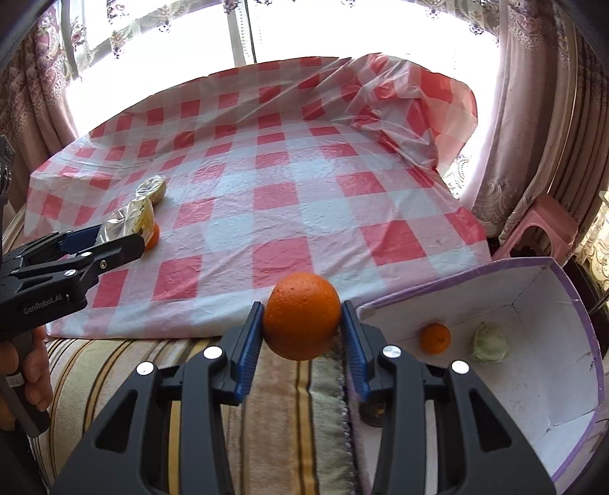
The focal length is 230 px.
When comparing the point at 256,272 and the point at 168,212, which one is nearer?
the point at 256,272

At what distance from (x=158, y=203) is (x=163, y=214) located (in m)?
0.043

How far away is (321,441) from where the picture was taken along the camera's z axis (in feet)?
0.399

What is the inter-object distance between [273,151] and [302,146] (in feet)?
0.181

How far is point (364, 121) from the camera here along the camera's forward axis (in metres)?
0.417

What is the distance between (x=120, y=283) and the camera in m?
0.221

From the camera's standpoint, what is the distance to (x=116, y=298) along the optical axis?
0.681 ft

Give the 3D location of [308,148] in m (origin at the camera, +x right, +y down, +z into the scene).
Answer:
(0.009, -0.181, 0.390)

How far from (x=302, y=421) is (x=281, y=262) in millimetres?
142

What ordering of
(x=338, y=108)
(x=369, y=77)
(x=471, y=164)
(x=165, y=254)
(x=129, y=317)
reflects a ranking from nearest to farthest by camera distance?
(x=129, y=317), (x=165, y=254), (x=369, y=77), (x=338, y=108), (x=471, y=164)

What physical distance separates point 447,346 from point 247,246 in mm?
257

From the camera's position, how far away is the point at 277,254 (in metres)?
0.229

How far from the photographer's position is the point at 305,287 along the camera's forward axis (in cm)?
10.5

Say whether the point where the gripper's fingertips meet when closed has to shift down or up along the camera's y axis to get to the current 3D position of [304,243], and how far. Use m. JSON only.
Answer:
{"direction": "up", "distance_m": 0.044}

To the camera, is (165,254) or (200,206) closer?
(165,254)

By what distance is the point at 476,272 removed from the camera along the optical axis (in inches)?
7.47

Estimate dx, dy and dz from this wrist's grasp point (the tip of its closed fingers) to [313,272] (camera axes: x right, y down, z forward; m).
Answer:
(0.008, -0.017, 0.081)

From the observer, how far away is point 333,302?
0.106m

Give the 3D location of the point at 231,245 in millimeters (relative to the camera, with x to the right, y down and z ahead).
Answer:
(-77, -5, 243)

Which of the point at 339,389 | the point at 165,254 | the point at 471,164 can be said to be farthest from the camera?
the point at 471,164

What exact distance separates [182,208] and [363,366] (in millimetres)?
319

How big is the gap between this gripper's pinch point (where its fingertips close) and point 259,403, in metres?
0.076

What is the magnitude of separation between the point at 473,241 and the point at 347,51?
681mm

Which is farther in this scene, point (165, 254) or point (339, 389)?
point (165, 254)

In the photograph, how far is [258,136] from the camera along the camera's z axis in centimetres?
46.5

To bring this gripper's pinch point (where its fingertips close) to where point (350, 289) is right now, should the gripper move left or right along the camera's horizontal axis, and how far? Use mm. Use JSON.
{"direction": "right", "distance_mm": 39}

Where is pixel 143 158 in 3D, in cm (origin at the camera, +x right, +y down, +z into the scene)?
(-42.2, -24.3, 47.7)
